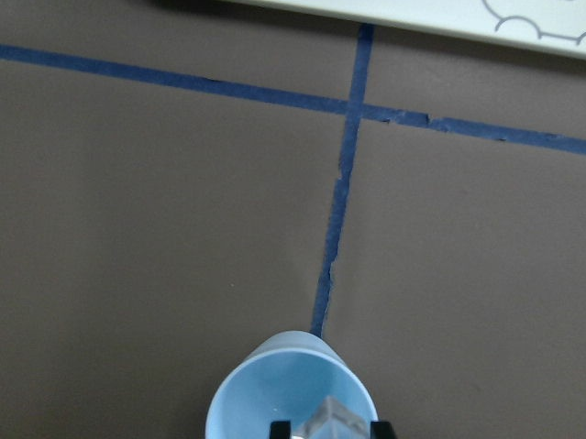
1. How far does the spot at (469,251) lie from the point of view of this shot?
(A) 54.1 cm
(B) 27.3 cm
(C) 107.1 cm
B
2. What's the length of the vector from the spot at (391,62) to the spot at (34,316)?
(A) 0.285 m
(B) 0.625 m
A
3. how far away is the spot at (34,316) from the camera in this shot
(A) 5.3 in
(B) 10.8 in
B
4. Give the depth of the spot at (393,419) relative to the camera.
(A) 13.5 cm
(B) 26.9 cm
B
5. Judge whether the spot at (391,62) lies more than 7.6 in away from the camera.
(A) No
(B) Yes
B
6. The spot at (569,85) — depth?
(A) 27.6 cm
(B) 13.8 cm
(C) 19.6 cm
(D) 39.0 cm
A
